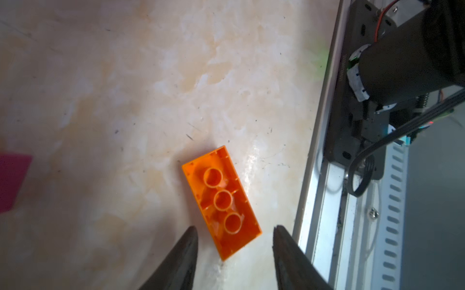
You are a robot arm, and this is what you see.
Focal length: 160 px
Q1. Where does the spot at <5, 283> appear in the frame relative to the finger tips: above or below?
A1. Below.

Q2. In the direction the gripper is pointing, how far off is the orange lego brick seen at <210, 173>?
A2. About 1.3 inches.

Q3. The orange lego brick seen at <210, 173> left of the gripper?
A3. Yes.

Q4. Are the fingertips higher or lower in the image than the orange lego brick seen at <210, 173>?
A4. Lower.

